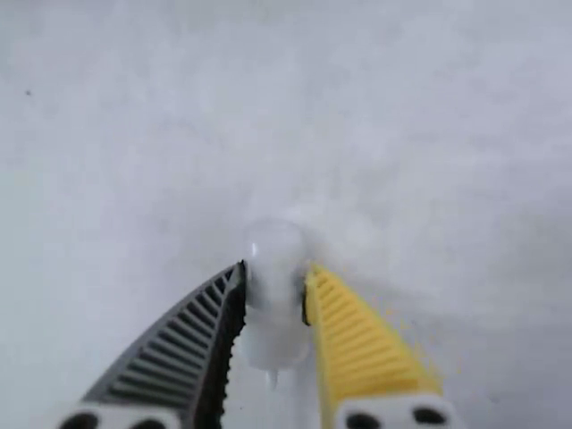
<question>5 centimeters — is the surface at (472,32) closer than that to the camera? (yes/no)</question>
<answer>No.</answer>
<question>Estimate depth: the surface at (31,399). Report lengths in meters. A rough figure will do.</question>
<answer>Close to 0.18 meters.</answer>
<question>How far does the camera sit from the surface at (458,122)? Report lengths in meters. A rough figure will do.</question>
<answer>Approximately 0.12 meters.</answer>
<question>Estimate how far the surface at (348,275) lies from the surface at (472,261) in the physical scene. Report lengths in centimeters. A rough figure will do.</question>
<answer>My estimate is 4 centimeters.</answer>
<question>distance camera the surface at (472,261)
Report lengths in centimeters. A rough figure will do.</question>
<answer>Close to 14 centimeters.</answer>
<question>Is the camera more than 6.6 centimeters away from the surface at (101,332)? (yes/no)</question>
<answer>Yes.</answer>
